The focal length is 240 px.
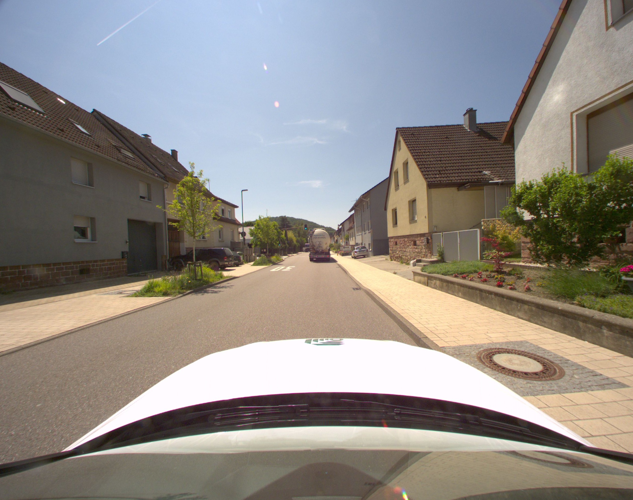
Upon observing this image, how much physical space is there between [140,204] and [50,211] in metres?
5.43

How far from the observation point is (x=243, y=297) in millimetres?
7761

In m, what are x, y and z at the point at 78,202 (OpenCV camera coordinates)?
(-11.97, -2.26, 11.69)

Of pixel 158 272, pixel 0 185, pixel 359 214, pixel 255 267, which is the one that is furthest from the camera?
pixel 359 214

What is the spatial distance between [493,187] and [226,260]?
1776 centimetres

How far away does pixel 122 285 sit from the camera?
36.9 feet

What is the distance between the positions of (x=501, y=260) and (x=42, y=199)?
717 inches

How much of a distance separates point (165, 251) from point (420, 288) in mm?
18351

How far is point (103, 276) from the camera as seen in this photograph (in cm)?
1300

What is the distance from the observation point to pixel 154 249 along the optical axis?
57.7ft

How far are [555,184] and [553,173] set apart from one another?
1.67 m

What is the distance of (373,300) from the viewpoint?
22.4 feet

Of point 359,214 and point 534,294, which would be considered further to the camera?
point 359,214

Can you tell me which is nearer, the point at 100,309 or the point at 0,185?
the point at 100,309

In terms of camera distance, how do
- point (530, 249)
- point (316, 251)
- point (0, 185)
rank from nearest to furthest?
point (530, 249), point (0, 185), point (316, 251)

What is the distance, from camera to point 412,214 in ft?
51.6

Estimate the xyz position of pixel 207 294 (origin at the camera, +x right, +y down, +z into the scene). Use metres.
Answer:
(-4.24, 1.67, 8.84)

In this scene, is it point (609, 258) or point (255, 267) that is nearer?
point (609, 258)

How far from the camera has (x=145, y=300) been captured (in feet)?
24.9

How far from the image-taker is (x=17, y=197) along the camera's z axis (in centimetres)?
935

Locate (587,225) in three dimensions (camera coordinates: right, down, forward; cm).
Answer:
(482, -41, 427)

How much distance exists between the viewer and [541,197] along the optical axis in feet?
15.9

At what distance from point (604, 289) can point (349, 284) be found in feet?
24.1
